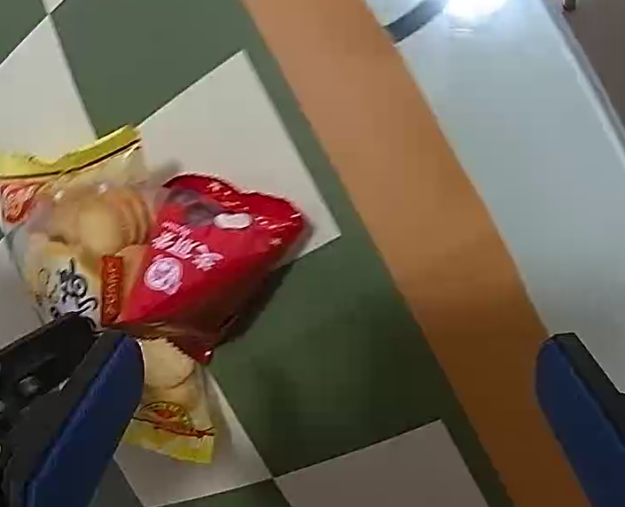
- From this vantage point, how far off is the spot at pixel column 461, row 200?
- Close to 16.3 cm.
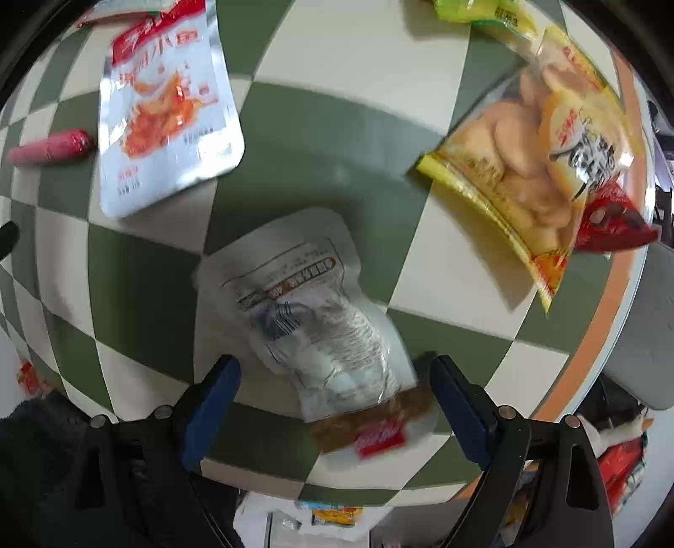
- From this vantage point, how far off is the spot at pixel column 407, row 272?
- Close to 10.8 cm.
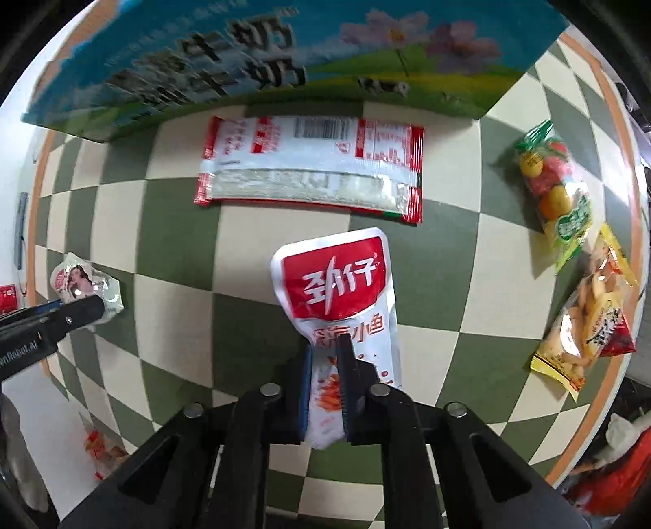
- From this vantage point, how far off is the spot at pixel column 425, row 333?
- Close to 15.9 cm.
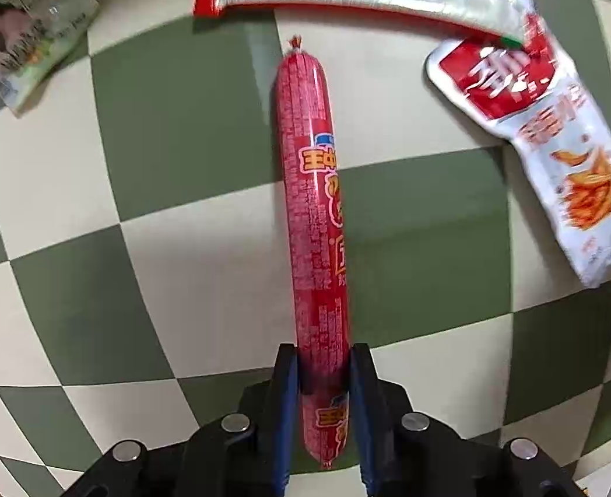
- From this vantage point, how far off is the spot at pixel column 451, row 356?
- Close to 12.9 cm.
